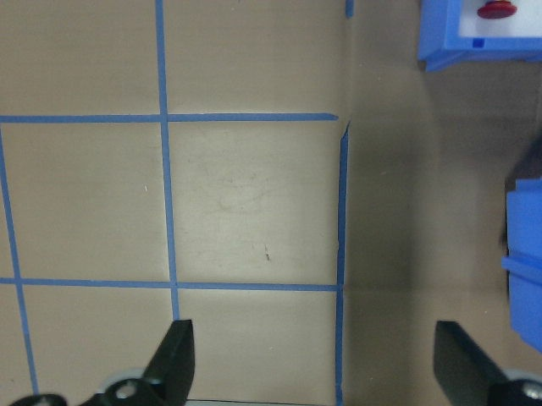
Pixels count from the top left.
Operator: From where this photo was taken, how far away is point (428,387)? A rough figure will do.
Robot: Estimated at 0.57 meters.
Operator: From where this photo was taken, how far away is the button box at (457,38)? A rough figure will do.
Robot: Estimated at 0.38 meters.
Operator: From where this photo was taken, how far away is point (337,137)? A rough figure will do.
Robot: Estimated at 0.50 meters.
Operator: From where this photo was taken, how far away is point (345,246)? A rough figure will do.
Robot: Estimated at 0.53 meters.
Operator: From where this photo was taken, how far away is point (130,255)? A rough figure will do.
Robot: Estimated at 0.56 meters.
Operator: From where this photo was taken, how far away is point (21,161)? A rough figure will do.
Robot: Estimated at 0.55 meters.
